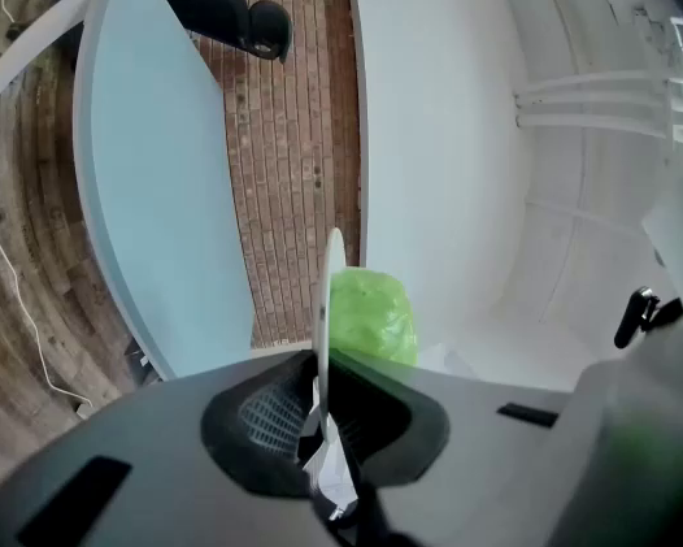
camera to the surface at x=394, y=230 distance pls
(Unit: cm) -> 101.2cm.
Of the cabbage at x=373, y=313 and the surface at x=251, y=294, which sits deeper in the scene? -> The surface at x=251, y=294.
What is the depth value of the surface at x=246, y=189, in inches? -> 32.1in.
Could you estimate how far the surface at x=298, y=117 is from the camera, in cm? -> 74.1cm.
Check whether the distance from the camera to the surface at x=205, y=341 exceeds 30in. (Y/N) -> N.
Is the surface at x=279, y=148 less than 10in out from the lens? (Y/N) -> N.
